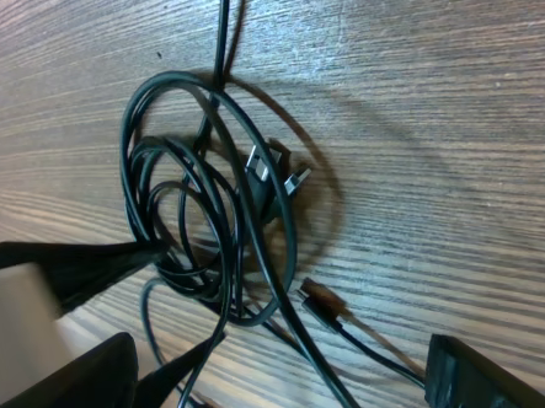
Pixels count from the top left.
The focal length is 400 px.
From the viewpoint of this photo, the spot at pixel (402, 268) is 0.154 m away.
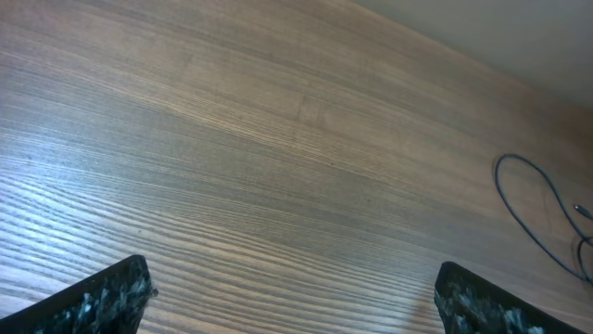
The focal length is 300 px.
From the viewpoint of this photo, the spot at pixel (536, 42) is 0.633 m away.
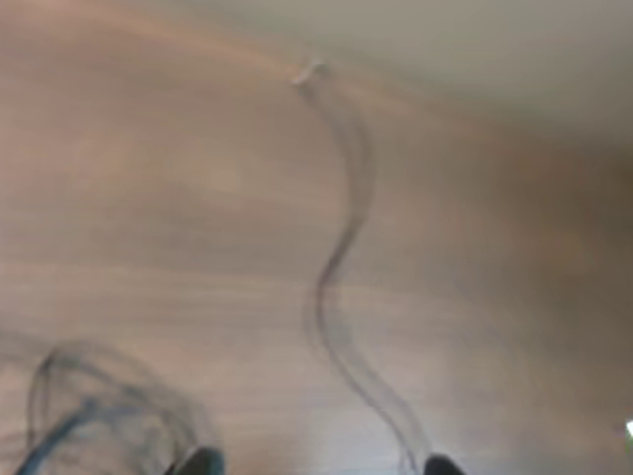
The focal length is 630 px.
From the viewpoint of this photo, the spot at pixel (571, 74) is 0.732 m away.
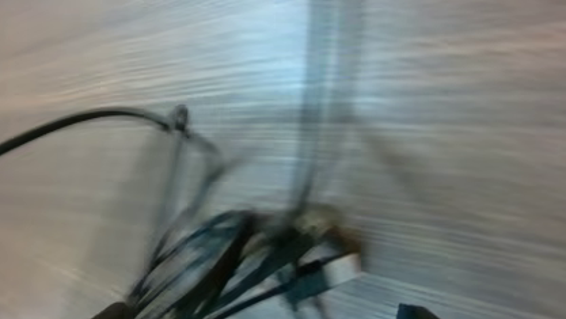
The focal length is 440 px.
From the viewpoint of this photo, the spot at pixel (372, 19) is 0.176 m away.
